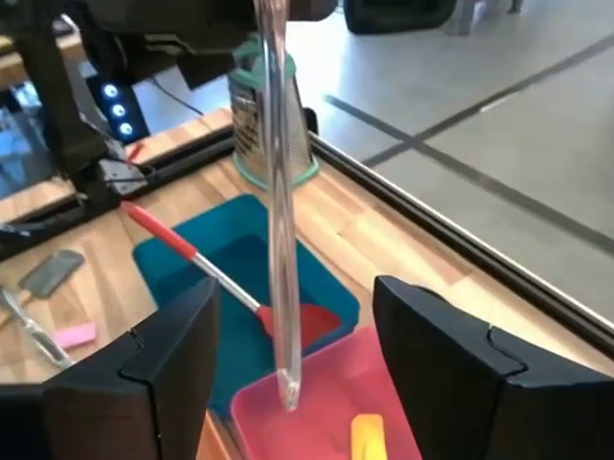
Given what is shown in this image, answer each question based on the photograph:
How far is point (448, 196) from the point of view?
1948 mm

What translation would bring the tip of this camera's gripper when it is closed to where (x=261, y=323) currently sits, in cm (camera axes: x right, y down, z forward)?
(-5.5, 9.6, 39.0)

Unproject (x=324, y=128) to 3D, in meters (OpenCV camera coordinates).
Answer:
(0.094, -0.600, 2.473)

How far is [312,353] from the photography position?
40.8cm

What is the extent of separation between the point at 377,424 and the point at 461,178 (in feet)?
5.95

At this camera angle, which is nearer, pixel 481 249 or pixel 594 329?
pixel 594 329

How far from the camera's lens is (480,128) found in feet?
7.67

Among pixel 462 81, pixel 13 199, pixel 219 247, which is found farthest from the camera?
pixel 462 81

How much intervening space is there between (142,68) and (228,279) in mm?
302

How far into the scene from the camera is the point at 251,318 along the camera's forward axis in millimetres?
514

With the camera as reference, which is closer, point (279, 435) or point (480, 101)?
point (279, 435)

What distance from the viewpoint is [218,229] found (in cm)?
59.4

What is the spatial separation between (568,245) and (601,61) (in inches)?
66.92

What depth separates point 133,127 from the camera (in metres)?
2.41

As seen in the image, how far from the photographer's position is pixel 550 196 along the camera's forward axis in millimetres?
1904

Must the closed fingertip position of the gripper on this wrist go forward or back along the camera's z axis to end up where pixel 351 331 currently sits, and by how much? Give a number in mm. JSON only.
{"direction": "forward", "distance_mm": 320}

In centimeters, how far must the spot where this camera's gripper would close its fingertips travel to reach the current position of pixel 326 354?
32.4

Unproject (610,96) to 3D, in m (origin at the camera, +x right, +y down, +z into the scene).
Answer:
(1.658, -0.735, 2.438)

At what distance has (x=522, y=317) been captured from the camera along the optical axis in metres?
0.49

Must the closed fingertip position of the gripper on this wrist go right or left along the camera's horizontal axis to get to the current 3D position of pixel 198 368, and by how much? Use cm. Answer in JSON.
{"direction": "left", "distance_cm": 2.1}

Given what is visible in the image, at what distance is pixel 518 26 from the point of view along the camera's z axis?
3244 millimetres

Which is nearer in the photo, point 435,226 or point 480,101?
point 435,226

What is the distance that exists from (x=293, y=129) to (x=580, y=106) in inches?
92.58

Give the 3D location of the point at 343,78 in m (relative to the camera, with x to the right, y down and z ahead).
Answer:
(0.246, -1.061, 2.936)

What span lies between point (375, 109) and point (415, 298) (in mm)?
2626

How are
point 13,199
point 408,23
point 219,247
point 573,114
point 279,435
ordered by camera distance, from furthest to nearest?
point 573,114 → point 13,199 → point 219,247 → point 279,435 → point 408,23

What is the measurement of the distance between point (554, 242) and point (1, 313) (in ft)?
5.92
